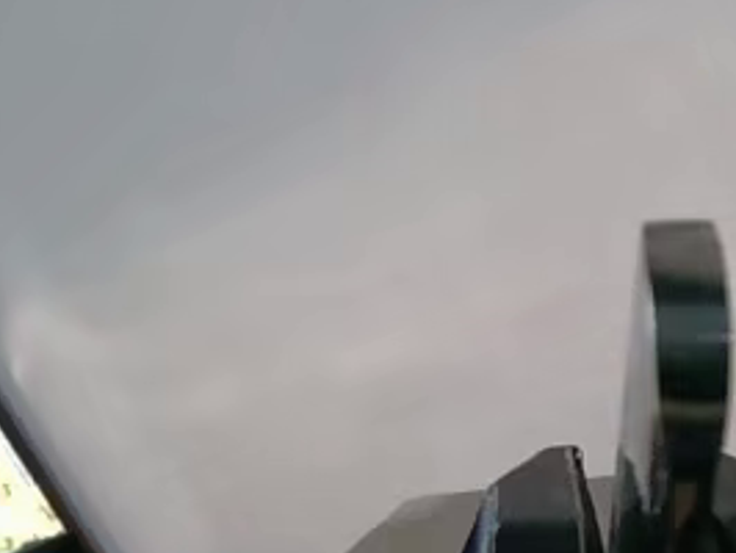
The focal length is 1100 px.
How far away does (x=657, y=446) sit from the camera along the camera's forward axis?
0.06m

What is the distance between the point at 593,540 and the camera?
0.242 ft

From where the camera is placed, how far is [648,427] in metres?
0.06

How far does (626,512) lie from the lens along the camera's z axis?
6.8 centimetres
